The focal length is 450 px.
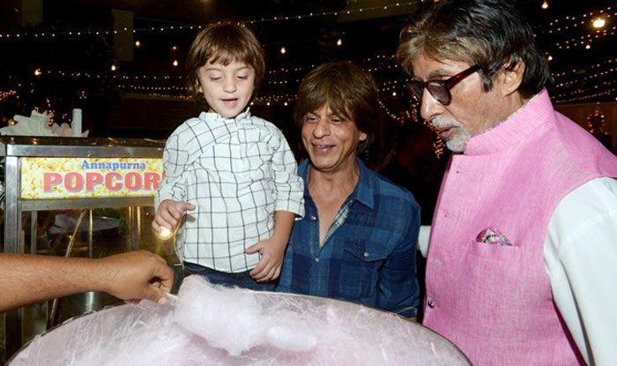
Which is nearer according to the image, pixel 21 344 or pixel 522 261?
pixel 522 261

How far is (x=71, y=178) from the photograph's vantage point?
8.20 ft

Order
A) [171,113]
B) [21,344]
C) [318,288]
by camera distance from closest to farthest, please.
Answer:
[318,288]
[21,344]
[171,113]

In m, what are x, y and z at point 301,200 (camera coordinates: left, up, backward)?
(0.03, -0.08, -2.17)

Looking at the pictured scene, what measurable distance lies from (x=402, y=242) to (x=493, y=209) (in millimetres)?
858

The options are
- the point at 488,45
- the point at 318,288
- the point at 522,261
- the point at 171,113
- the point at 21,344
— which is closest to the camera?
the point at 522,261

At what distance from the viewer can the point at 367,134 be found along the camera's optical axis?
7.95 ft

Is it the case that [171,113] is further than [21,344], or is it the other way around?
[171,113]

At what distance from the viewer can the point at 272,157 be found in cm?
226

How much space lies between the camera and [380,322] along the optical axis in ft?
3.24

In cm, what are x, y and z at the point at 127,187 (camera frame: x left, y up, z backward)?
(108, -3, -269)

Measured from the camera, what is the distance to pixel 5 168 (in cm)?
231

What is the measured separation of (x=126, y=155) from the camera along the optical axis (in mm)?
2645

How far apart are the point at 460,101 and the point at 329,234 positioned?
96 cm

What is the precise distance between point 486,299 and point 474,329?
10 centimetres

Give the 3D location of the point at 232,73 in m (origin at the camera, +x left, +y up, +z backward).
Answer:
(0.36, 0.51, -2.12)

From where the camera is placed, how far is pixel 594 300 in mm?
997

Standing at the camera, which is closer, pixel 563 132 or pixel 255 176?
pixel 563 132

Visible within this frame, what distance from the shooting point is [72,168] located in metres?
2.50

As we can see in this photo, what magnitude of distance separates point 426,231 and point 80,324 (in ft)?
5.29

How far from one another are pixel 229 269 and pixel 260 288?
176 millimetres

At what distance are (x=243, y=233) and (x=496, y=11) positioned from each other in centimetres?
137

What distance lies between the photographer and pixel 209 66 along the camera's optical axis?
6.93 feet
